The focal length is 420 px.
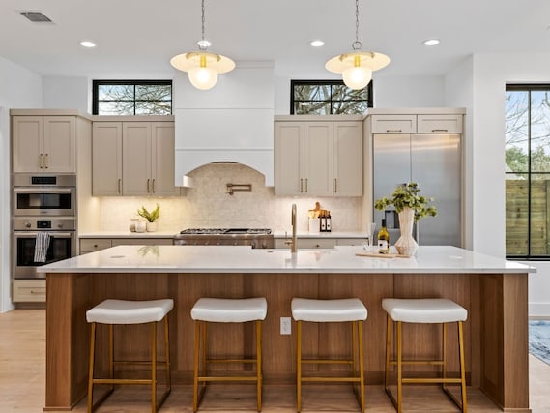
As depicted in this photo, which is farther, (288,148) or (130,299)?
(288,148)

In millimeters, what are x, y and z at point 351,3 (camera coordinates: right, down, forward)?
(639, -1697, 3507)

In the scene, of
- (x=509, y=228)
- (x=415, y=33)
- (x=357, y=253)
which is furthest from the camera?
(x=509, y=228)

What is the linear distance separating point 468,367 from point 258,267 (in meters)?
1.67

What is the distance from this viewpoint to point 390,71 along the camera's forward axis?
5.31 meters

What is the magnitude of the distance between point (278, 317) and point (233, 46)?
302 cm

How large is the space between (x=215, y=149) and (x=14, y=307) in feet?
10.2

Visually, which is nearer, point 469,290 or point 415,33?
point 469,290

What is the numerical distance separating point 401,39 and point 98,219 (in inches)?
171

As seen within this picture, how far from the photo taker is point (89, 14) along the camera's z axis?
147 inches

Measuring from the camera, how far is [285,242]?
16.1 feet

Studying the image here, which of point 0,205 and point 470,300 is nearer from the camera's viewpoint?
point 470,300

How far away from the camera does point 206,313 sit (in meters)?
2.50

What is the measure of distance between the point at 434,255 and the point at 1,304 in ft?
15.9

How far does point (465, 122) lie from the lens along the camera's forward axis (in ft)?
16.0

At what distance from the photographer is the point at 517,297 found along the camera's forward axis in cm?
259

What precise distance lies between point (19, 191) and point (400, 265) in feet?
15.0

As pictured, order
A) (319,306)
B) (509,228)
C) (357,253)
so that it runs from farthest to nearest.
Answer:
(509,228) > (357,253) > (319,306)

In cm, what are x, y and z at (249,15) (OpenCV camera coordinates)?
(-22, -170, 376)

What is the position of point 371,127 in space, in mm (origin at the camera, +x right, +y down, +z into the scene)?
(1135, -929, 4917)

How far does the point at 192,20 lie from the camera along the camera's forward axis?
388 cm

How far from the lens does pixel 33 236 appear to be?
5.02m

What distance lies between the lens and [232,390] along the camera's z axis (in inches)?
114
